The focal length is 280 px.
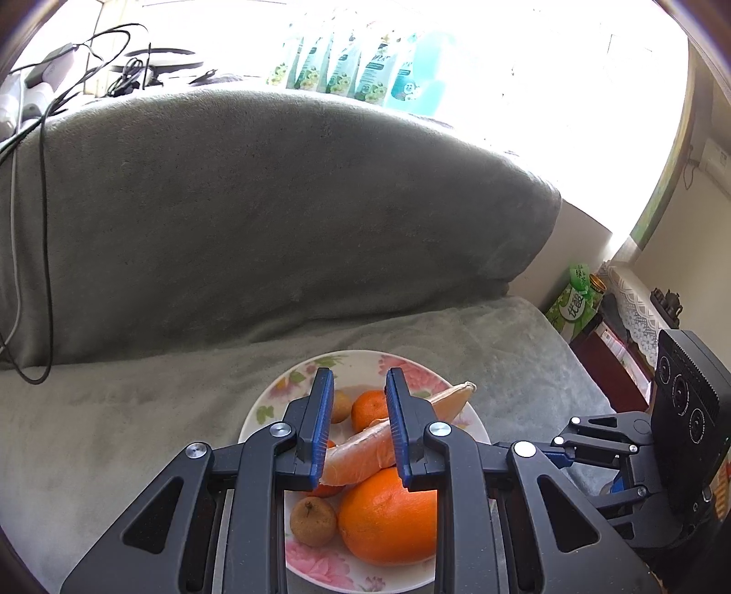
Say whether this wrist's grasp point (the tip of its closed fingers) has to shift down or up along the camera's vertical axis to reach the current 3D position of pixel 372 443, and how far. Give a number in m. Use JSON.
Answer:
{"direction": "down", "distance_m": 0.036}

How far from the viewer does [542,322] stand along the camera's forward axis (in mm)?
376

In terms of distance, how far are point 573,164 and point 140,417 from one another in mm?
2273

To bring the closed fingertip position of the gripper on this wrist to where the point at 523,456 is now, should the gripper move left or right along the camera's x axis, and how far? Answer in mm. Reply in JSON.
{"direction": "right", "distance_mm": 46}

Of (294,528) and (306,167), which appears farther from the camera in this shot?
(306,167)

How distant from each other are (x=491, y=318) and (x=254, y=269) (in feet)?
0.984

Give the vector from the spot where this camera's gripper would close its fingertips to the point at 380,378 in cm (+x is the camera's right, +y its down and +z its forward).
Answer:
(1.7, 2.4, 8.4)

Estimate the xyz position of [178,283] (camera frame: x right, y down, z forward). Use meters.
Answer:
(-0.137, -0.015, 0.181)

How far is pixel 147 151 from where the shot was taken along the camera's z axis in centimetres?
10.7

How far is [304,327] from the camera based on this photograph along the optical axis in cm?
27.0

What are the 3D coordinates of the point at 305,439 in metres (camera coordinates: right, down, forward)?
(-0.016, 0.040, 0.074)

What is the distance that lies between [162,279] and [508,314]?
16.27 inches

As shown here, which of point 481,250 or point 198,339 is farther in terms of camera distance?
point 481,250

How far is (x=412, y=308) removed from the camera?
0.325 metres

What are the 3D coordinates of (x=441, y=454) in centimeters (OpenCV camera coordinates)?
(2.4, 4.4, 7.1)

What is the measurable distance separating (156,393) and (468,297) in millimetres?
377

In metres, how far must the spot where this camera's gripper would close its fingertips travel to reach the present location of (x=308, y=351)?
0.118

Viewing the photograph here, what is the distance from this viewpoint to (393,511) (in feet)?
0.353

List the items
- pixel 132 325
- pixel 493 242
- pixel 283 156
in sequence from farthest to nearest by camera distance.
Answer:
pixel 493 242
pixel 132 325
pixel 283 156

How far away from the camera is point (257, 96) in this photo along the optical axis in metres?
0.123

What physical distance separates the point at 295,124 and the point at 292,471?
0.174 meters

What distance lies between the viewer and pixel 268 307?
243 mm

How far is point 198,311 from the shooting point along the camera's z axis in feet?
0.684

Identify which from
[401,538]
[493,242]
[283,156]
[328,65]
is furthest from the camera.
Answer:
[328,65]

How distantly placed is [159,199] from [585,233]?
0.750 meters

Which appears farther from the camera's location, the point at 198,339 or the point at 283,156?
the point at 198,339

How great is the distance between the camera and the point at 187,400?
0.566ft
